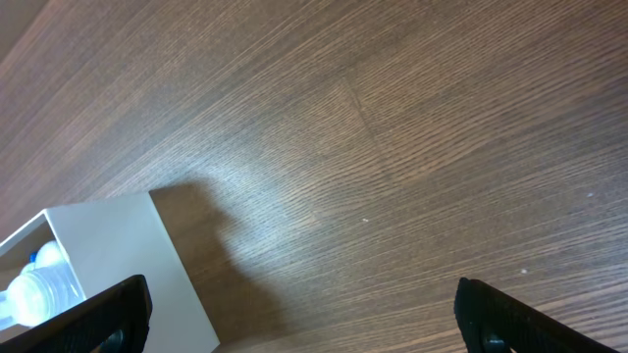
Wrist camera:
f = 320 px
Question: What depth would a depth sensor at the camera report for the point at (x=278, y=187) (cm)?
Answer: 29.5 cm

Question: What's the distance to the point at (x=448, y=267) from the camera position (cm)?
Answer: 24.9 cm

Question: Measure the point at (x=519, y=135) to the point at (x=267, y=338), straight line. (in cm)
Answer: 28.5 cm

Question: The point at (x=519, y=135) is how far from the camera (cm)?
Answer: 22.5 cm

Question: closer one? the point at (x=382, y=300) / the point at (x=267, y=338)
Answer: The point at (x=382, y=300)

Question: Straight-line distance, the point at (x=382, y=300) to the point at (x=448, y=267) (cm)?
Answer: 6.3 cm

